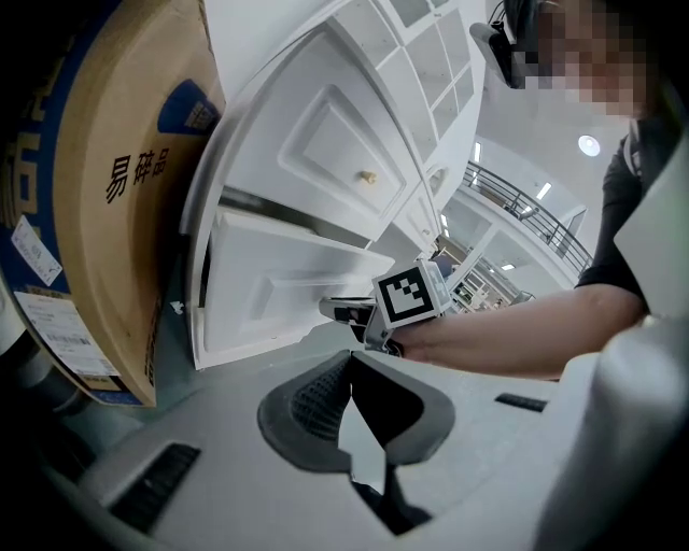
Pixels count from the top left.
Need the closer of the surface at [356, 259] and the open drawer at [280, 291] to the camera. The open drawer at [280, 291], by the look of it.
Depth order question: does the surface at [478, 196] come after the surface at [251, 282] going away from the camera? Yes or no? Yes.
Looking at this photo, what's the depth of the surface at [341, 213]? Roughly 0.297 metres.
